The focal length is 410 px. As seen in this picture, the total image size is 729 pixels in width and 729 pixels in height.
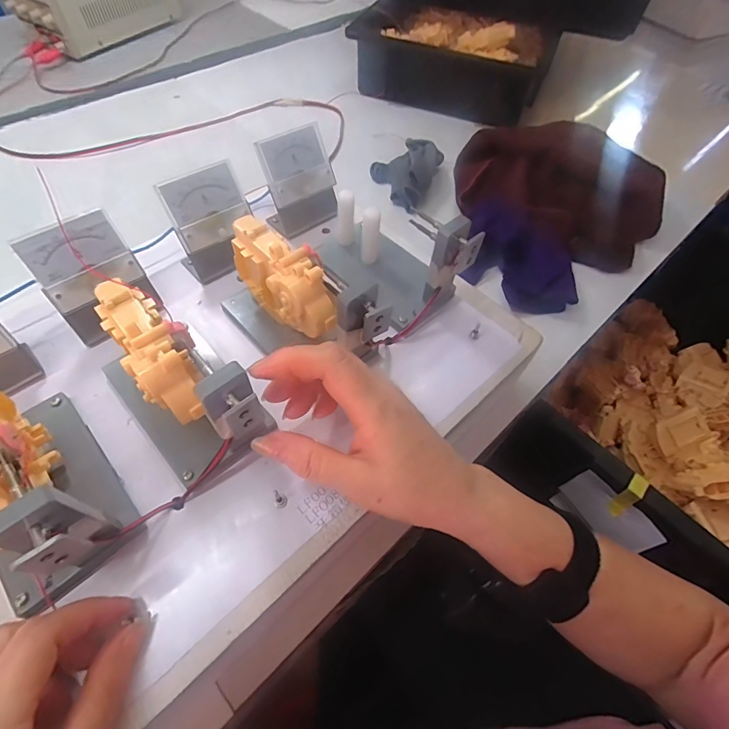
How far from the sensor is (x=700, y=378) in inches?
27.17

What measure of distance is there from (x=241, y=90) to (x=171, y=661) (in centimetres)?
80.5

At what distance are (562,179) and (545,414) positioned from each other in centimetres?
30.2

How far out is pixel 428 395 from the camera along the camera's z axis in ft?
1.03

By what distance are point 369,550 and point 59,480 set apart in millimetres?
222

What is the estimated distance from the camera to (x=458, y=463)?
24.4 cm

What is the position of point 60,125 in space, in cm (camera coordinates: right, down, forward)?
(-45.5, -35.7, 61.0)

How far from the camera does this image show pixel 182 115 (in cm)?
66.9

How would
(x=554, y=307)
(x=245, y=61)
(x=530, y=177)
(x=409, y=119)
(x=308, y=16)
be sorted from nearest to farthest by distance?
(x=554, y=307)
(x=530, y=177)
(x=409, y=119)
(x=245, y=61)
(x=308, y=16)

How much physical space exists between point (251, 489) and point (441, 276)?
0.21 m

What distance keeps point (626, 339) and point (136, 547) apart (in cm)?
84.5

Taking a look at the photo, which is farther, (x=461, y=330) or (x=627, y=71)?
(x=627, y=71)

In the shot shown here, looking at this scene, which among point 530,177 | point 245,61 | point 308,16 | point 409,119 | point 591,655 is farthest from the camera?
point 308,16

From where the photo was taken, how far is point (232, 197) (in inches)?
13.57

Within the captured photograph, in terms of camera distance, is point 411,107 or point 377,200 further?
point 411,107

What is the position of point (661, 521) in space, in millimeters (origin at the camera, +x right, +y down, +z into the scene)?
(310, 164, 426)

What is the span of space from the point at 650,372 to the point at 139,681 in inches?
32.52

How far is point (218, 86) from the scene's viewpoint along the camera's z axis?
69.7 centimetres

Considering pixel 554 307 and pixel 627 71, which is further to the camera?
pixel 627 71

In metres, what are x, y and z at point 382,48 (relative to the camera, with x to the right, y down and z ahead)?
(0.029, -0.504, 0.649)

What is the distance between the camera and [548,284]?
1.516ft

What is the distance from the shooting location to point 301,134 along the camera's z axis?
367 millimetres

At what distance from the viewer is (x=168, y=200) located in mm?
317
